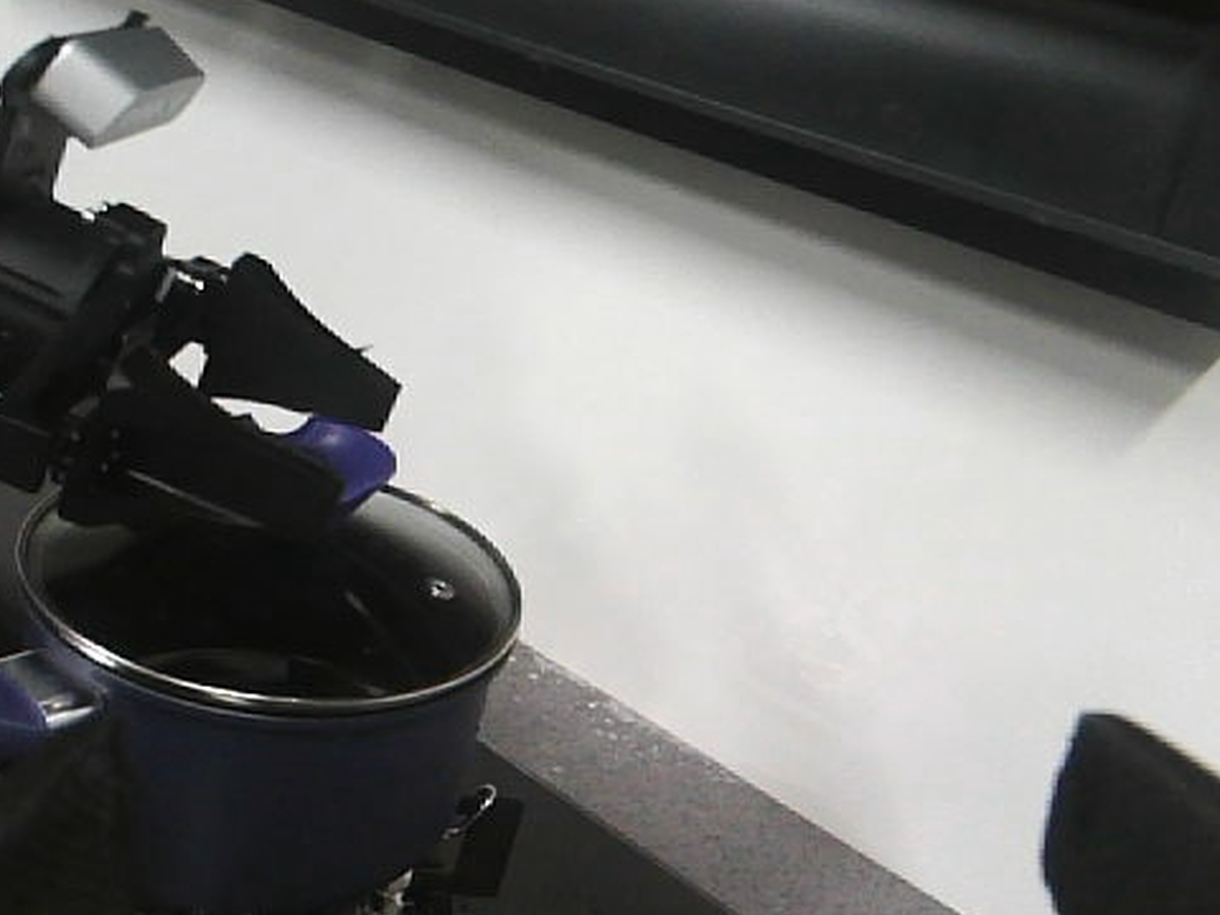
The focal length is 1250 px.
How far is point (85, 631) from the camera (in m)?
0.37
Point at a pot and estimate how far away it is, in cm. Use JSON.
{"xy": [288, 687], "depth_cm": 38.1}
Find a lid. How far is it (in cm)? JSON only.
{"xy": [385, 613], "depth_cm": 43.3}
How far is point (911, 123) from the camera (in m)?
0.50
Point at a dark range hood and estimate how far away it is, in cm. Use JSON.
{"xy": [1086, 85], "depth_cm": 46.6}
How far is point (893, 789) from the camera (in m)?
0.60
